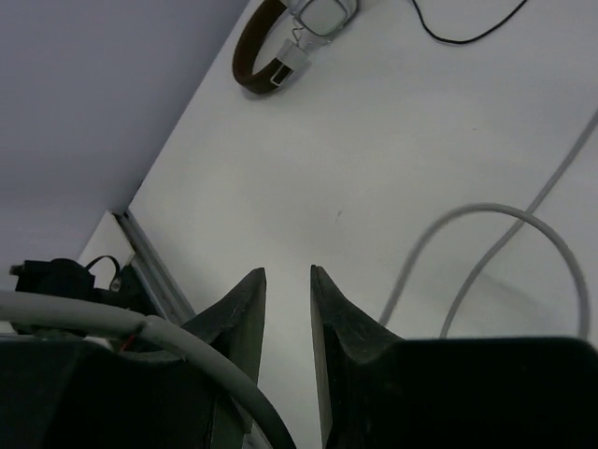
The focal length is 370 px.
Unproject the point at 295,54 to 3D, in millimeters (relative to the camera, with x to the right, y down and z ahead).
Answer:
(-6, -204, 434)

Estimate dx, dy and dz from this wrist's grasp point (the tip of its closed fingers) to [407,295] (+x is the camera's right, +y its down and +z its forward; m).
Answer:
(0.086, 0.032, 0.130)

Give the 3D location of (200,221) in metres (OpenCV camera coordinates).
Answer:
(-0.135, -0.008, 0.497)

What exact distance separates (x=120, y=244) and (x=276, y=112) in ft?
1.186

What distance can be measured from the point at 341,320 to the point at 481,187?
224 mm

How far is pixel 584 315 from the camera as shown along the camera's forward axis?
8.17 inches

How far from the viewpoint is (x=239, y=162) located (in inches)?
19.04

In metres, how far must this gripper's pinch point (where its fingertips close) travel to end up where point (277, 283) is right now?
0.222

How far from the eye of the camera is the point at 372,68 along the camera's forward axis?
383 millimetres

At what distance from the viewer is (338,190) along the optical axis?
358mm

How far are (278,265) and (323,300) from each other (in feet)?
0.896

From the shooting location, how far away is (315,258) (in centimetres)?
34.8

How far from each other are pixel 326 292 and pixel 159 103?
67.5 centimetres

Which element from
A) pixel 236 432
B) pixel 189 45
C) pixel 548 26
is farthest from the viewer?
pixel 189 45

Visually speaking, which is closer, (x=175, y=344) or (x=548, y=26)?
(x=175, y=344)

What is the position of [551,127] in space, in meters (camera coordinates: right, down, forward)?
(0.174, -0.069, 0.252)

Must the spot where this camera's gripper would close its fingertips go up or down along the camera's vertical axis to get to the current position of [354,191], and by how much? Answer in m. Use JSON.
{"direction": "up", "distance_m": 0.053}

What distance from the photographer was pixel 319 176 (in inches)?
15.02

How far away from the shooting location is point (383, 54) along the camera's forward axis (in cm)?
38.0

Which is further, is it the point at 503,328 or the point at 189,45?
the point at 189,45

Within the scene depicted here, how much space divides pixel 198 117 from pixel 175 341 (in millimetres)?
591

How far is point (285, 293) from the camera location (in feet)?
1.172

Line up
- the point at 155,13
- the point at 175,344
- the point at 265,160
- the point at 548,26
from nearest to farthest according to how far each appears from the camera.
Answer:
the point at 175,344
the point at 548,26
the point at 265,160
the point at 155,13

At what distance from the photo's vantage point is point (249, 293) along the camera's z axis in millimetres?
112

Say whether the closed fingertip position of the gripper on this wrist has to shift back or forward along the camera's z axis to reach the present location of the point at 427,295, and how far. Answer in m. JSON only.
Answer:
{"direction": "forward", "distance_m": 0.120}

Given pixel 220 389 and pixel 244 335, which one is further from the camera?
pixel 244 335

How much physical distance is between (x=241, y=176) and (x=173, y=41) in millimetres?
352
